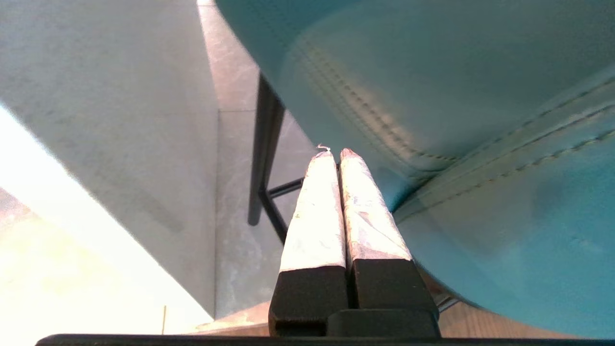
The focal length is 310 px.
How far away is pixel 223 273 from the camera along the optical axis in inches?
26.85

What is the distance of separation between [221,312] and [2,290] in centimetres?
42.9

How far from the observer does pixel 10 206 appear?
70.6 centimetres

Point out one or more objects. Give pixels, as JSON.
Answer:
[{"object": "teal stool", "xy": [480, 144]}]

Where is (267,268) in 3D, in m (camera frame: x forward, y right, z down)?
(0.699, -0.093, 0.204)

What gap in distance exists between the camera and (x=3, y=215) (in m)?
0.69

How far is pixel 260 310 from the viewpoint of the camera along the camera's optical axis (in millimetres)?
649

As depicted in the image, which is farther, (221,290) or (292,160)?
(292,160)

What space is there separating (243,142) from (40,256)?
0.52 m

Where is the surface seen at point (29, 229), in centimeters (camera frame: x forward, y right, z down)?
(68.1, -61.8, 11.5)

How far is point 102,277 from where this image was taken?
645mm

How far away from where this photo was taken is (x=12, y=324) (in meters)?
0.58

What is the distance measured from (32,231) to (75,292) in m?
0.19

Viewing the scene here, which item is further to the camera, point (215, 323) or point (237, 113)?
point (237, 113)

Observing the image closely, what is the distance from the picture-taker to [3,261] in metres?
0.64

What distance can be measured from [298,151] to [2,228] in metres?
0.70

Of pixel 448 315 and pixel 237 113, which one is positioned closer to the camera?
pixel 448 315

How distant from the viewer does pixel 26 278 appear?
62.6 cm
